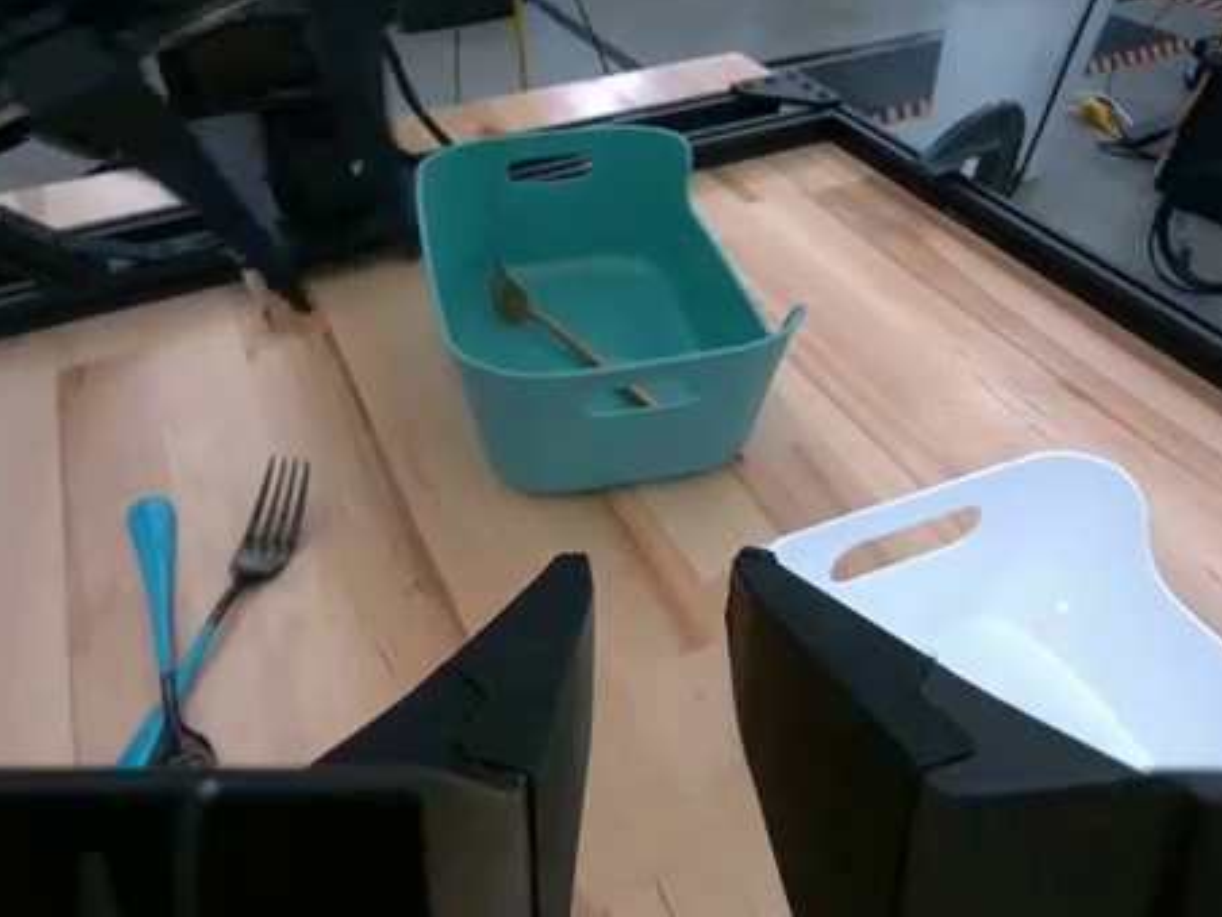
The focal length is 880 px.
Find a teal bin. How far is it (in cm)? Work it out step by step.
Location: (558, 204)
Edges: (446, 334), (734, 276)
Size in the image = sqrt((734 - 446)**2 + (334 - 276)**2) = 294 px
Real size ~ 15.3 cm
Distance = focal length * real size / size in the image = 880 * 15.3 / 294 = 45.8 cm
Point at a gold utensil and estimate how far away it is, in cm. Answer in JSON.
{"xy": [517, 312], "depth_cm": 47.7}
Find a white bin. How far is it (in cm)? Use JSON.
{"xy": [1034, 604], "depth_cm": 31.9}
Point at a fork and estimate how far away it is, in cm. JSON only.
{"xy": [277, 515], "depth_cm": 37.5}
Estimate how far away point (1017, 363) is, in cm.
45.2
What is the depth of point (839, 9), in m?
3.258
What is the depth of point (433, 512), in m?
0.377
